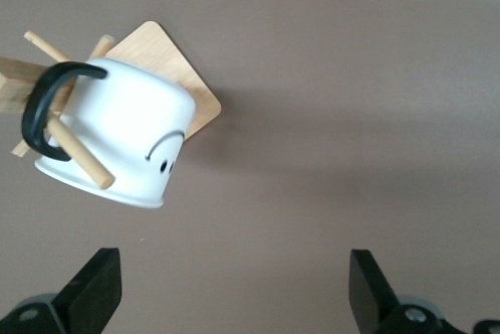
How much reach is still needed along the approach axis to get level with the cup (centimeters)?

About 10.7 centimetres.

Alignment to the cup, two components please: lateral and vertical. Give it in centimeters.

Translate 7.9 centimetres left and 5.9 centimetres up.

